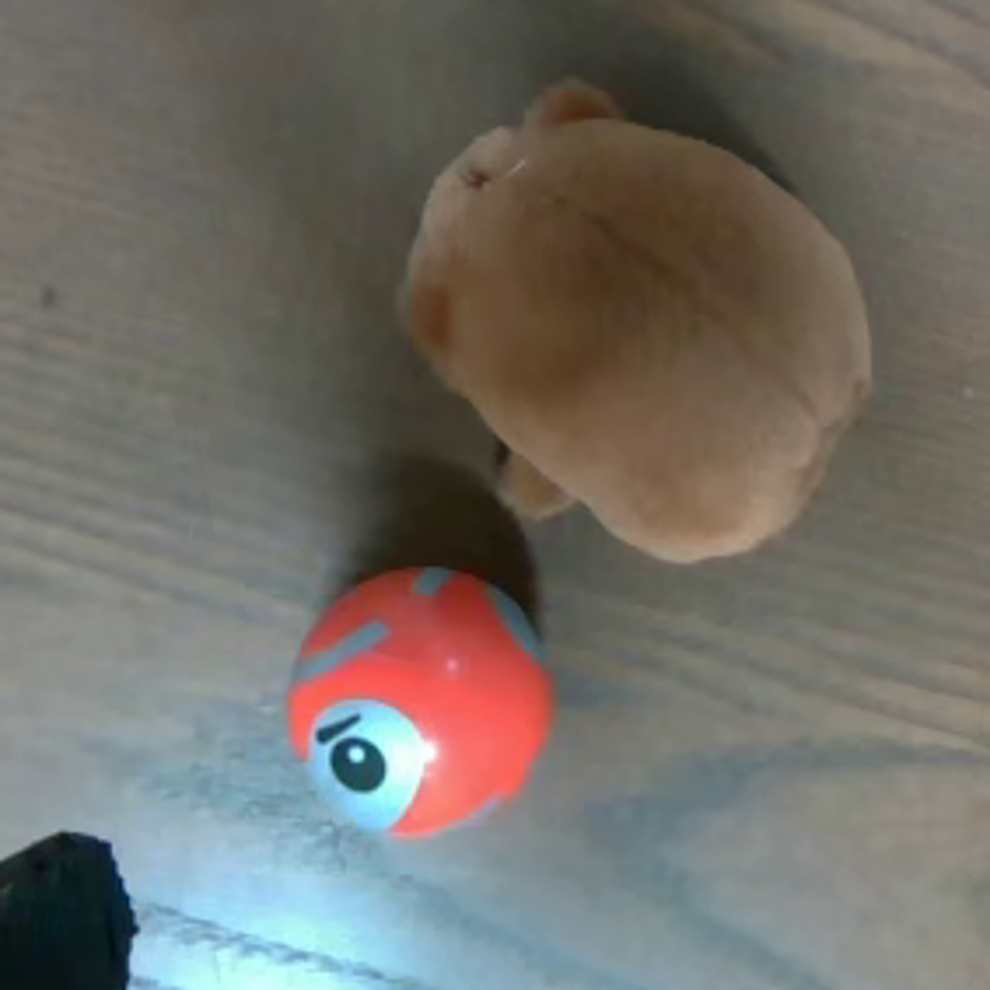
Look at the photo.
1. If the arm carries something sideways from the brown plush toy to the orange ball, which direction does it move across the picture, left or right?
Left
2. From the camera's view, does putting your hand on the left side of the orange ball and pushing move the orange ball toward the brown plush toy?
Yes
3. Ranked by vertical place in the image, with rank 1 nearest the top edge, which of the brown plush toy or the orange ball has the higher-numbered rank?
The orange ball
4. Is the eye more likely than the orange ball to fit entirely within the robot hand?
Yes
